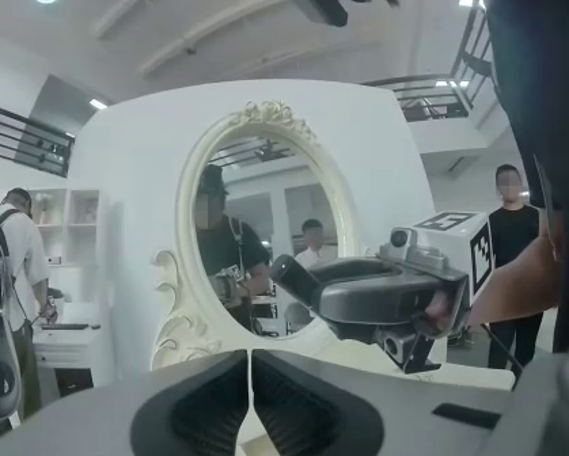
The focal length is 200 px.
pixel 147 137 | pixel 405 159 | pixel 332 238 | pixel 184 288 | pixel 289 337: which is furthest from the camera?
pixel 147 137

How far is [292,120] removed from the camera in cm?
61.3

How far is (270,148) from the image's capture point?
24.37 inches

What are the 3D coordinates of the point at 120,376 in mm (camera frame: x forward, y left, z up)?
(1166, 1428, -1329)

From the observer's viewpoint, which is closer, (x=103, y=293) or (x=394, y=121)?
(x=394, y=121)

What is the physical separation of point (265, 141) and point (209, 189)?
0.849 feet

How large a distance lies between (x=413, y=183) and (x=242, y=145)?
808 millimetres

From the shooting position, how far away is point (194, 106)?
59.68 inches

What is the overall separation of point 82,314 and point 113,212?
994 millimetres

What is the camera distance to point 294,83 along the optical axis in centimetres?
120.2

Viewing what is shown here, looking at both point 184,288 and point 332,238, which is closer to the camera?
point 184,288

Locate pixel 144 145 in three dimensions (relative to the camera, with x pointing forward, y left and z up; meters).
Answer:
(1.636, 1.297, 0.838)

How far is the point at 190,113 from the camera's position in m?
1.532

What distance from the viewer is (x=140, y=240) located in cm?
139.8

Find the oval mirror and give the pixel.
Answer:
[261, 230]

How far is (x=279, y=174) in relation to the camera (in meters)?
0.635

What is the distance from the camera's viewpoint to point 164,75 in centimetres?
383.4

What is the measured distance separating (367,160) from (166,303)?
100.9 centimetres
